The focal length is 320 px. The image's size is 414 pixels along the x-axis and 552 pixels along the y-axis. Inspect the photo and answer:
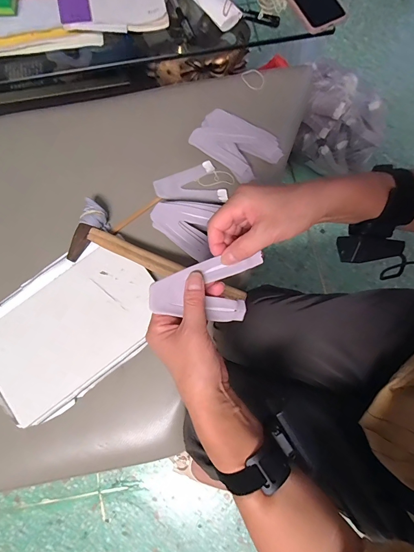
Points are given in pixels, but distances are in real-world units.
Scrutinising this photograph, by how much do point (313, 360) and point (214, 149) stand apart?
1.196 ft

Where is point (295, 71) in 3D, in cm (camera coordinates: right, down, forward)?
(16.5, -38.2, 60.7)

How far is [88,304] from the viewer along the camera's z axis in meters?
0.51

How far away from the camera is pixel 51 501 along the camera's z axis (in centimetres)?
75.3

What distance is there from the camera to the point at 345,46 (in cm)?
111.2

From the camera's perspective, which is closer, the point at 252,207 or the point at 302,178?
the point at 252,207

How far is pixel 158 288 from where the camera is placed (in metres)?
0.31

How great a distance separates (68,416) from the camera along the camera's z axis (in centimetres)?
47.6

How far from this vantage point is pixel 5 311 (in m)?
0.51

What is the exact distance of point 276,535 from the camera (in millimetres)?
260

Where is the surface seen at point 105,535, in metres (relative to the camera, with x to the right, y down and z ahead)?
(-0.246, 0.630, 0.742)

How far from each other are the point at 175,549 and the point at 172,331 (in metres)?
0.74

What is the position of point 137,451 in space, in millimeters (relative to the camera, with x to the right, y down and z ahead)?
(-105, 267, 469)

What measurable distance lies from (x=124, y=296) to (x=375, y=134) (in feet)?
2.63

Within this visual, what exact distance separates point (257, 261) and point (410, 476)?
0.934 ft

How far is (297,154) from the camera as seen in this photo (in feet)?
3.16

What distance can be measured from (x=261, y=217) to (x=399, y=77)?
115.9cm

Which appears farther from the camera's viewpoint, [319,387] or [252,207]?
[319,387]

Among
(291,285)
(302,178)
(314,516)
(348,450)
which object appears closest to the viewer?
(314,516)

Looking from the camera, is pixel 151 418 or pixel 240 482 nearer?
pixel 240 482

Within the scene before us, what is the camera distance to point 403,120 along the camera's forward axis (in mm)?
1035

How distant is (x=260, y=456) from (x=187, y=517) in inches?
25.62

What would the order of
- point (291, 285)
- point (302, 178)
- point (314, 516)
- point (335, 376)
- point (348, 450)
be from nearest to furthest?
point (314, 516), point (348, 450), point (335, 376), point (291, 285), point (302, 178)
